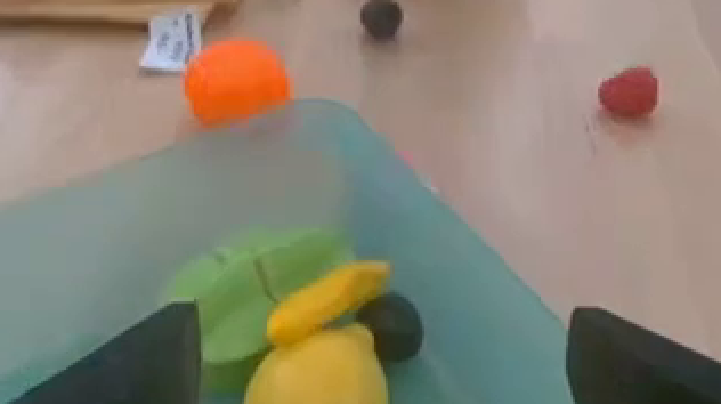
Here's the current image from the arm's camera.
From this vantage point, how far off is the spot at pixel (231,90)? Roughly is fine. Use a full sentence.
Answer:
The range from the camera to the spot at pixel (231,90) is 35 centimetres.
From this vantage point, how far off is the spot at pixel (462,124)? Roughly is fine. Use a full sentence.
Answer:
The range from the camera to the spot at pixel (462,124) is 37 centimetres.
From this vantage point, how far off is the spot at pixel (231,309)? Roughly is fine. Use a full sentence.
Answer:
The range from the camera to the spot at pixel (231,309) is 23 centimetres.
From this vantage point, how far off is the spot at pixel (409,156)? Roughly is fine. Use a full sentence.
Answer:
The range from the camera to the spot at pixel (409,156) is 35 centimetres.
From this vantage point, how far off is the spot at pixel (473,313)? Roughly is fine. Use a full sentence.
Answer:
The range from the camera to the spot at pixel (473,313) is 28 centimetres.
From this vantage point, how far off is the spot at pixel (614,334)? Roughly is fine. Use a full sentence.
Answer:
The range from the camera to the spot at pixel (614,334) is 10 centimetres.
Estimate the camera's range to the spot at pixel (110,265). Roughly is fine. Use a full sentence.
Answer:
The range from the camera to the spot at pixel (110,265) is 30 centimetres.
